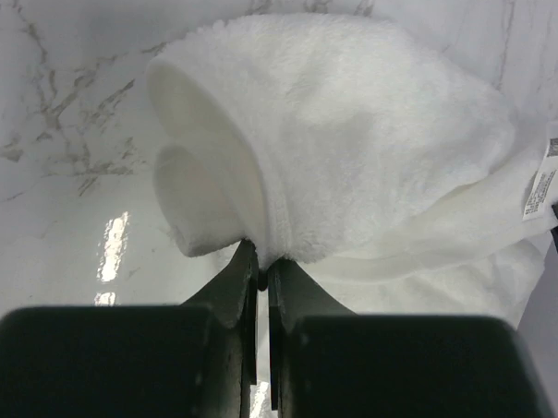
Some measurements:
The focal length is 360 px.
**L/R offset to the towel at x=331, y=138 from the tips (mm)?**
37 right

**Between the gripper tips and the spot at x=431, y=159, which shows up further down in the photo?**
the gripper tips

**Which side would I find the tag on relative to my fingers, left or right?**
right

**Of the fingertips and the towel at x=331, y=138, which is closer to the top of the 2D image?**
the towel at x=331, y=138

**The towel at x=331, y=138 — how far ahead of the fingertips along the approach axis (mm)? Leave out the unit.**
74

